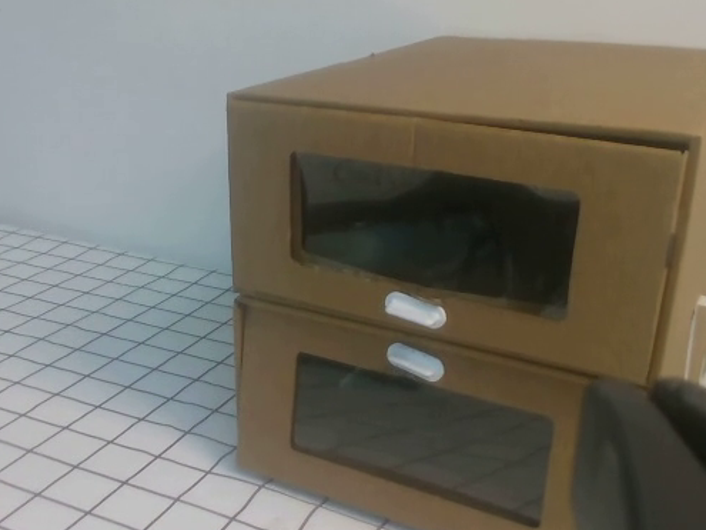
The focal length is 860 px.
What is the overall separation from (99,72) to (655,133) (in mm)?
778

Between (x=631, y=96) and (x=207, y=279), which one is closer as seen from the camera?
(x=631, y=96)

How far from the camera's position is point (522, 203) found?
47.5cm

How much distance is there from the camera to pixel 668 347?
0.473 m

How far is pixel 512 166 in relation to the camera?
18.49 inches

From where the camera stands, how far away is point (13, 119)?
1142 mm

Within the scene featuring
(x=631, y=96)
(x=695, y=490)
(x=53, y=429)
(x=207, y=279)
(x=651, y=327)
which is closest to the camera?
(x=695, y=490)

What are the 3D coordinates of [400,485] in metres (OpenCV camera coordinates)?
(0.031, 0.147, 0.578)

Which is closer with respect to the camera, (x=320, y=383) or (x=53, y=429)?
(x=320, y=383)

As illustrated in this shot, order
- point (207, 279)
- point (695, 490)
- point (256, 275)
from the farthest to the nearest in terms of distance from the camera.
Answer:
1. point (207, 279)
2. point (256, 275)
3. point (695, 490)

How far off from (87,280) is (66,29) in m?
0.305

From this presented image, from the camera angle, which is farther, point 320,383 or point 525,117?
point 320,383

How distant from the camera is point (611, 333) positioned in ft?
1.543

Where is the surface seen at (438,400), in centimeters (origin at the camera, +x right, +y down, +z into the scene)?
(5.4, 8.6, 54.9)

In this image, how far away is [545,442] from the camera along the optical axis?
0.519 meters

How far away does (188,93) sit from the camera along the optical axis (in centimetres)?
98.3

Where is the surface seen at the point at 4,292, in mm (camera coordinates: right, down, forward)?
(-407, 32, 994)

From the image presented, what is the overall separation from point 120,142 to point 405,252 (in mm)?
647

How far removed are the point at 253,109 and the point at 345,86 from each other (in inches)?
2.61

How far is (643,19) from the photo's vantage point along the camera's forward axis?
72.2cm

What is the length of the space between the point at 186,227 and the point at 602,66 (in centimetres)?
58.4

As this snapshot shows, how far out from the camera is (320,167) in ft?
1.745
